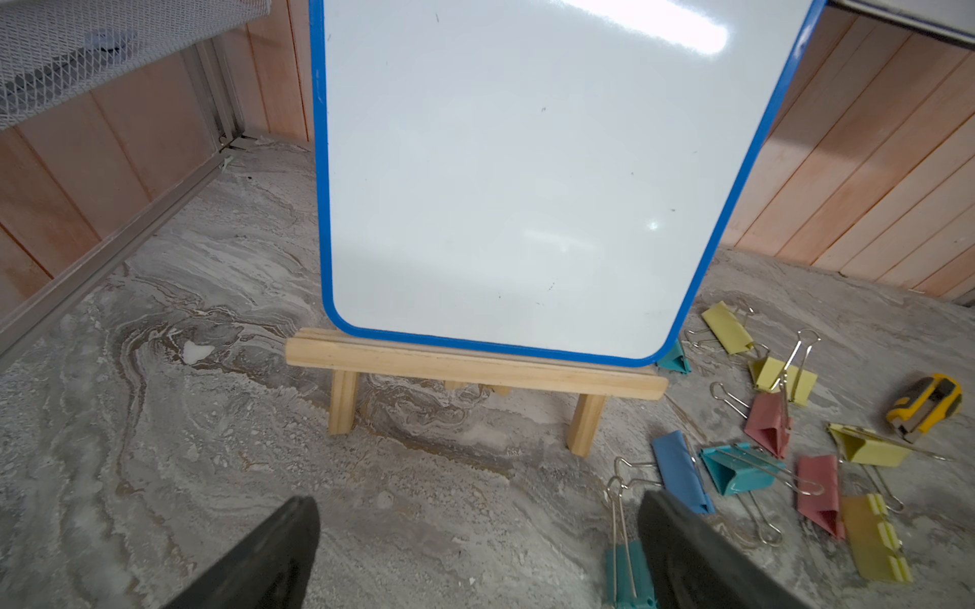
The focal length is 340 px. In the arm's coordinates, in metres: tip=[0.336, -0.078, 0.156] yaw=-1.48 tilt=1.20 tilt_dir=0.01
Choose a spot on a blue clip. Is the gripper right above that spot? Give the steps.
Blue clip: pixel (736, 468)
Going straight down, the gripper lands at: (433, 570)
Error right in the image ≈ 0.227 m
Error up in the image ≈ 0.062 m
Image right, in the arm's axes = (cos(yaw), sin(yaw)) = (cos(-1.48), sin(-1.48)) = (0.091, -0.996)
Image up, in the arm's axes = (-sin(yaw), cos(yaw)) = (0.996, 0.091)
Move = error right × image right + error up × image up = 0.227 × (0.091, -0.996) + 0.062 × (0.996, 0.091) = (0.082, -0.220) m
Goal = tip + move = (0.336, -0.078) + (0.082, -0.220) = (0.418, -0.298) m
Distance to move = √(0.082² + (-0.220)²) = 0.235 m
Lined up (within 0.02 m)? 0.235 ≥ 0.02, so no
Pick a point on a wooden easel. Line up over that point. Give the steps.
Wooden easel: pixel (330, 349)
Going straight down, the gripper lands at: (433, 570)
Error right in the image ≈ -0.070 m
Error up in the image ≈ 0.082 m
Image right, in the arm's axes = (cos(yaw), sin(yaw)) = (cos(-1.48), sin(-1.48)) = (0.091, -0.996)
Image up, in the arm's axes = (-sin(yaw), cos(yaw)) = (0.996, 0.091)
Move = error right × image right + error up × image up = -0.070 × (0.091, -0.996) + 0.082 × (0.996, 0.091) = (0.075, 0.077) m
Goal = tip + move = (0.336, -0.078) + (0.075, 0.077) = (0.411, -0.001) m
Distance to move = √(0.075² + 0.077²) = 0.107 m
Lined up before the move (within 0.02 m)? 0.107 ≥ 0.02, so no
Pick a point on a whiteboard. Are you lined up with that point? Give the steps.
Whiteboard: pixel (540, 140)
Going straight down, the gripper lands at: (433, 570)
Error right in the image ≈ 0.021 m
Error up in the image ≈ 0.137 m
Image right, in the arm's axes = (cos(yaw), sin(yaw)) = (cos(-1.48), sin(-1.48)) = (0.091, -0.996)
Image up, in the arm's axes = (-sin(yaw), cos(yaw)) = (0.996, 0.091)
Move = error right × image right + error up × image up = 0.021 × (0.091, -0.996) + 0.137 × (0.996, 0.091) = (0.138, -0.008) m
Goal = tip + move = (0.336, -0.078) + (0.138, -0.008) = (0.474, -0.086) m
Distance to move = √(0.138² + (-0.008)²) = 0.138 m
Lined up (within 0.02 m)? 0.138 ≥ 0.02, so no
